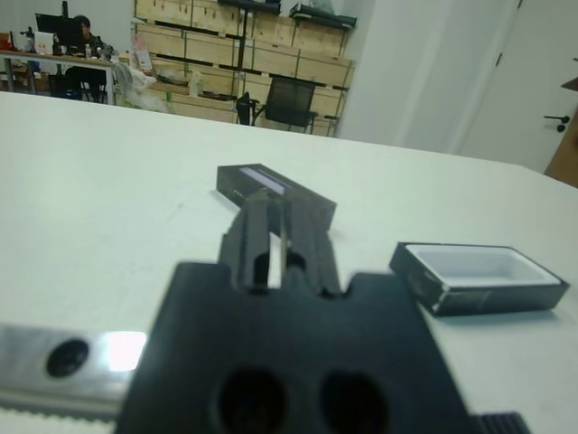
Estimate depth: pixel <556, 328>. Report lengths in inches.
6.4 inches, roughly.

is pixel <480, 386> nearer to camera compared to pixel <528, 285>
(Y/N)
Y

Camera-to-pixel <508, 94> range? Report lengths in inches.
The depth is 81.4 inches.

how far apart pixel <107, 308> and pixel <508, 94>
Report lengths in inches.
roughly 115.0 inches

Based on this photo, what's the distance between pixel <351, 113> and pixel <479, 47>? Report lengths in inches.
I get 43.7 inches.

How much distance separates the camera from pixel <107, 308>? Report lengths in inches.
The camera is 5.3 inches from pixel <107, 308>.

Using depth, how far is pixel <480, 386> from pixel <528, 285>? Report lengths in inches.
Roughly 3.2 inches.

how far away is pixel <351, 113> from the camera in this shot
Report lengths in inches.
95.9 inches from the camera.

